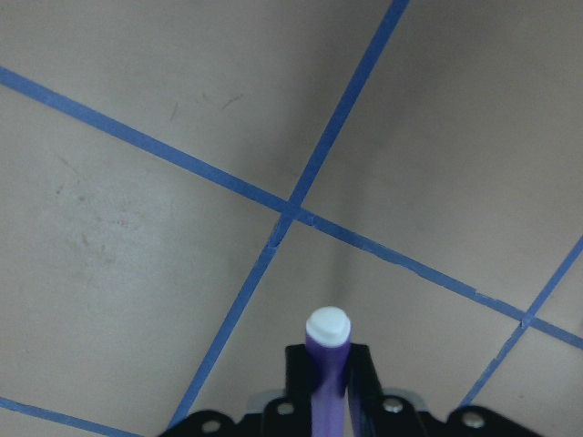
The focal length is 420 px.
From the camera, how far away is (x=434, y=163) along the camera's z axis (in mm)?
311

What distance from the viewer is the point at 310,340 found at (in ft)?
0.472

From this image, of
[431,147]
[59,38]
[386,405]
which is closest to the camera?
[386,405]

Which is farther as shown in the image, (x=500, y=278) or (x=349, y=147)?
(x=500, y=278)

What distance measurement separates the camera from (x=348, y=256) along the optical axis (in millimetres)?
327

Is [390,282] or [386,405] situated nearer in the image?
[386,405]

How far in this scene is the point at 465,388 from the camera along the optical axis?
391 millimetres

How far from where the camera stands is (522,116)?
308mm

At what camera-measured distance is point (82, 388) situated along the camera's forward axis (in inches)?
13.13

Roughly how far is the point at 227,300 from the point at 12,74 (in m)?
0.204

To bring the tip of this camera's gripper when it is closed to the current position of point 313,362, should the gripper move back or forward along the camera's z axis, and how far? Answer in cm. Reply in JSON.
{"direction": "back", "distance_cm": 1.8}

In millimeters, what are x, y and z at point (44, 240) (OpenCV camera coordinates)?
(-172, 14, 290)

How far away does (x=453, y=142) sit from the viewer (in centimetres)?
30.7

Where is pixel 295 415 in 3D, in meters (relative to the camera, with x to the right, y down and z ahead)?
(0.000, 0.051, 0.109)

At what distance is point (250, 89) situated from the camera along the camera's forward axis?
0.275 m

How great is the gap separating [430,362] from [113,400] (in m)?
0.270

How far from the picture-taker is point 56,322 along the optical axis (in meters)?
0.311

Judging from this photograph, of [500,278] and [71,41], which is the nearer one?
[71,41]

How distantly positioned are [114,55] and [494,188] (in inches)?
11.10

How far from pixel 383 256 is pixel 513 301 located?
13.1cm

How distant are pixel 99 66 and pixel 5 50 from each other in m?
0.053

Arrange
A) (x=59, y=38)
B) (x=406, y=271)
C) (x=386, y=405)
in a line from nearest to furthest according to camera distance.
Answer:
1. (x=386, y=405)
2. (x=59, y=38)
3. (x=406, y=271)

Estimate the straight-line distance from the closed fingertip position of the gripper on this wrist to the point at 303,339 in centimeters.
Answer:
19.1

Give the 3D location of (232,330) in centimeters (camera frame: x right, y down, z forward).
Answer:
(-4.9, 8.8, 33.5)

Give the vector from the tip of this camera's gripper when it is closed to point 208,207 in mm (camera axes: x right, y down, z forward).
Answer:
(-73, -67, 138)

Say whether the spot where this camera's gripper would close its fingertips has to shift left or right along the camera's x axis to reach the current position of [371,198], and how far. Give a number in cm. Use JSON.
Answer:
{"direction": "right", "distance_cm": 4.5}

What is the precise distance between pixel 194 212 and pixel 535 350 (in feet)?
1.082
